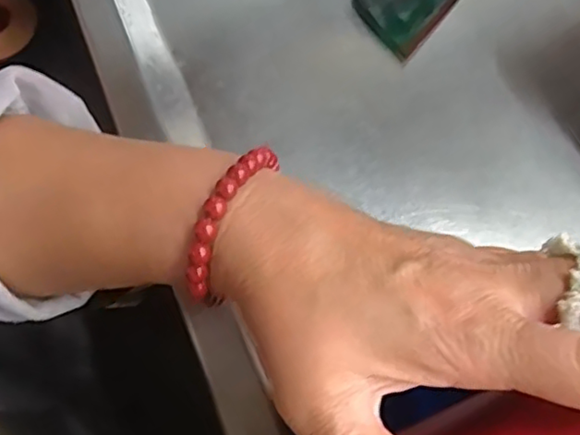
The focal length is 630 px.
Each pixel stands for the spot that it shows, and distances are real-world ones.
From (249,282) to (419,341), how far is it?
5.5cm

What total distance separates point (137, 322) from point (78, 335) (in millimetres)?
59

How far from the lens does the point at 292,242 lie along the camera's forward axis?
201mm

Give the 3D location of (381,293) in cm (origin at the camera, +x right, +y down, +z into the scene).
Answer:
(2.8, 2.3, 18.8)

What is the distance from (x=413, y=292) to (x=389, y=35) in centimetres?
24.6

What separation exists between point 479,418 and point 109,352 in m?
0.340

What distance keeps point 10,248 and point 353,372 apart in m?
0.142

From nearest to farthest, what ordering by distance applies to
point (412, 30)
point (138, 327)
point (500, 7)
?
point (412, 30) → point (138, 327) → point (500, 7)

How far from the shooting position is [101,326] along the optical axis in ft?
1.610

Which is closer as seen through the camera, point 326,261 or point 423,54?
point 326,261

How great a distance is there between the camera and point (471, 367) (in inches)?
7.11

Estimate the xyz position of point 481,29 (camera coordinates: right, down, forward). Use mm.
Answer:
(214, -211, 690)

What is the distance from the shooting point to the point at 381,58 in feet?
2.403

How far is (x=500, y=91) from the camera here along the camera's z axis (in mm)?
709

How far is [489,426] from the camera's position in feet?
0.652

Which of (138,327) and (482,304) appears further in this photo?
(138,327)

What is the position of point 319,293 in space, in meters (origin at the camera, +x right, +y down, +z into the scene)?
(0.009, 0.023, 0.189)

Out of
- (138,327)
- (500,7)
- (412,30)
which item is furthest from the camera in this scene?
(500,7)

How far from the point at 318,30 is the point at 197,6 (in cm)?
13.6

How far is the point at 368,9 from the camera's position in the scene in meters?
0.384

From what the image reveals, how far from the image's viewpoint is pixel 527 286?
19.5 cm

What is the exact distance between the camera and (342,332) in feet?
0.596

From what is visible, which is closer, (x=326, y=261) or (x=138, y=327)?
(x=326, y=261)
